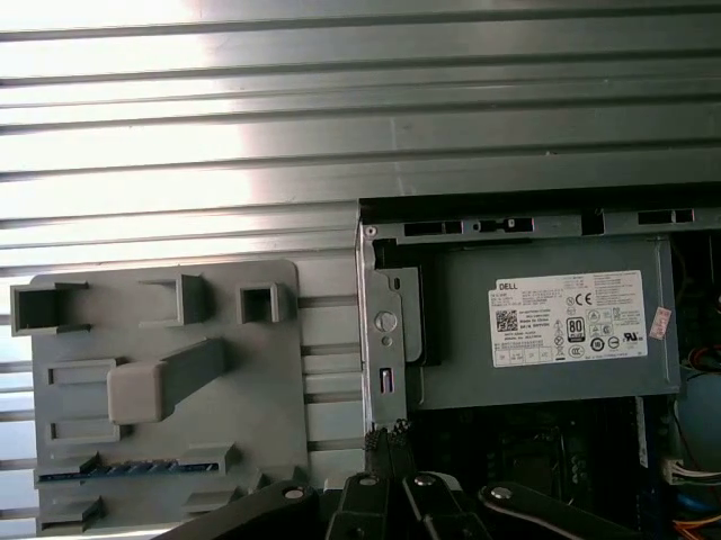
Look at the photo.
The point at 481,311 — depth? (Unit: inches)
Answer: 8.5 inches
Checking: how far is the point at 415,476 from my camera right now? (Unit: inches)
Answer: 4.5 inches
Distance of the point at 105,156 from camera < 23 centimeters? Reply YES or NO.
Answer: NO
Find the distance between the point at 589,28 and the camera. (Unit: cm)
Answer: 38.4 centimeters
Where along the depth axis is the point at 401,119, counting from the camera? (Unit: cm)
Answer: 37.9 centimeters
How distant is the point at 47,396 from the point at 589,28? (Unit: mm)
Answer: 553 millimeters
